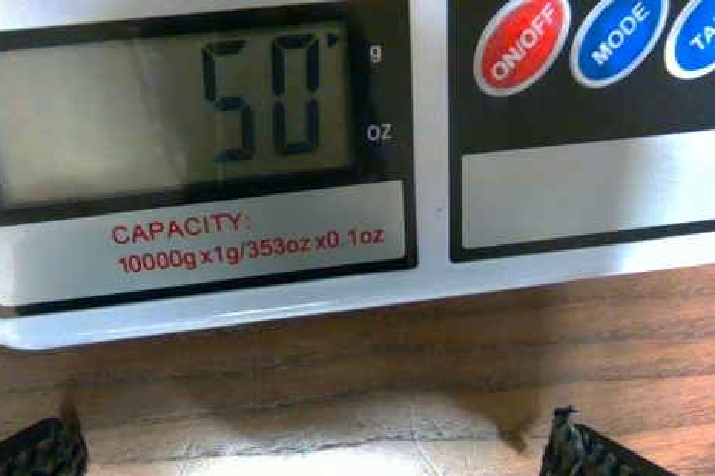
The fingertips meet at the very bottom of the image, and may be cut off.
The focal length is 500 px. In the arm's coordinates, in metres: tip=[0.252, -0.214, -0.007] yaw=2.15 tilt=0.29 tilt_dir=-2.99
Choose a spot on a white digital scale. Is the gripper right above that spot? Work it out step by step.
White digital scale: at (204, 292)
Where the gripper would land: (305, 434)
Gap right in the image ~ -0.017 m
Gap up in the image ~ 0.034 m
Image right, in the arm's axes = (cos(yaw), sin(yaw)) = (cos(2.15), sin(2.15)) = (-0.547, 0.837)
Image up, in the arm's axes = (-sin(yaw), cos(yaw)) = (-0.837, -0.547)
Move = gap right * image right + gap up * image up = -0.017 * (-0.547, 0.837) + 0.034 * (-0.837, -0.547) = (-0.019, -0.033) m
Target = tip + move = (0.252, -0.214) + (-0.019, -0.033) = (0.233, -0.247) m
Length of the move = sqrt((-0.019)**2 + (-0.033)**2) = 0.038 m
Lined up (within 0.02 m)? 0.038 >= 0.02, so no
